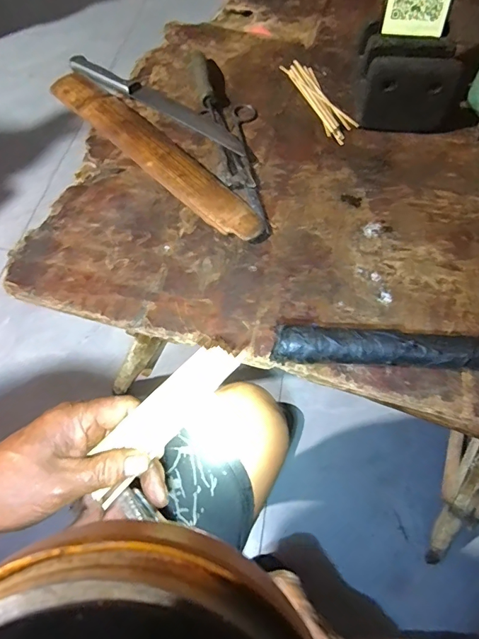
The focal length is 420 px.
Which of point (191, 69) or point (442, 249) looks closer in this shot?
point (442, 249)

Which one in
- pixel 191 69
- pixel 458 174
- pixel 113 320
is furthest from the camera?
pixel 191 69

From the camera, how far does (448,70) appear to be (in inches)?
18.77

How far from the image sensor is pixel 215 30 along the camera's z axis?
0.637 meters

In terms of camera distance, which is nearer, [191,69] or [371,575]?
[191,69]

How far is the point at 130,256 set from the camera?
0.441 metres

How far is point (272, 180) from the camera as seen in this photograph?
49.8 centimetres

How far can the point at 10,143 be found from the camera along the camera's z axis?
1.408 metres

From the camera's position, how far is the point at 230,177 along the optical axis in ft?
1.611

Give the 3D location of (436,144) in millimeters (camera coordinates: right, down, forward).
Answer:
(243, -217, 526)

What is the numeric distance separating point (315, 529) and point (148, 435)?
0.685 m

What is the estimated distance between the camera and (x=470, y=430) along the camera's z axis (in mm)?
516

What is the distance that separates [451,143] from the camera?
1.730 ft

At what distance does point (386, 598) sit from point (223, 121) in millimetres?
897

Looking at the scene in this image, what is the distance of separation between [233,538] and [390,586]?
586 mm

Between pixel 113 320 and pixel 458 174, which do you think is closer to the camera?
pixel 113 320

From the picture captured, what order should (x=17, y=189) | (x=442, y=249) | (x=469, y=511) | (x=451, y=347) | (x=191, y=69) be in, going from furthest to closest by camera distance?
(x=17, y=189)
(x=469, y=511)
(x=191, y=69)
(x=442, y=249)
(x=451, y=347)

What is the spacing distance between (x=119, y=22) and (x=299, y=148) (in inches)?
68.46

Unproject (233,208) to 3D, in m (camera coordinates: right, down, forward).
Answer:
(-0.006, -0.119, 0.459)

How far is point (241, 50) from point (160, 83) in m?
0.139

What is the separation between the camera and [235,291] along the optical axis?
16.69 inches

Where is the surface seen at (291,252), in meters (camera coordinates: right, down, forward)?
(0.055, -0.071, 0.448)

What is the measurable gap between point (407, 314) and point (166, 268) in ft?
0.797
